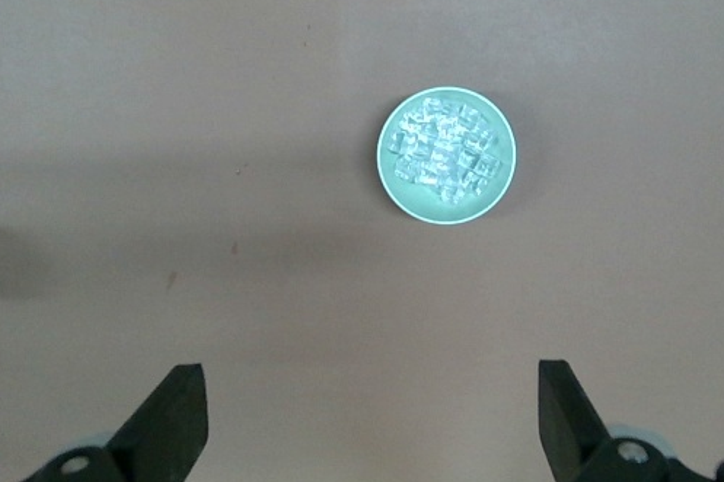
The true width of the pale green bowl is 135 millimeters.
